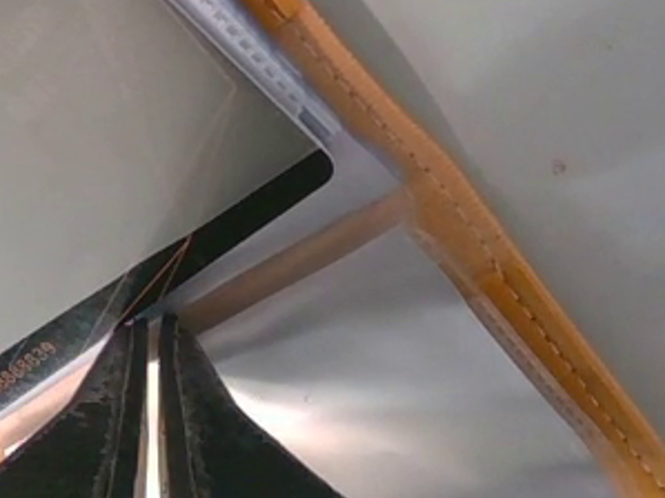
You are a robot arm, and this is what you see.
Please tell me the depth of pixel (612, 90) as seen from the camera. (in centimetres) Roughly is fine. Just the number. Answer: 12
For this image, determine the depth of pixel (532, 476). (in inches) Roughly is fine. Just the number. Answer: 6
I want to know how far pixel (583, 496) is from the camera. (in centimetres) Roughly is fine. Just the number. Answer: 15
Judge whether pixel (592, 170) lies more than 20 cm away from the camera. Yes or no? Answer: no
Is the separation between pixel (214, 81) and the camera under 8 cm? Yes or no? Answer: no
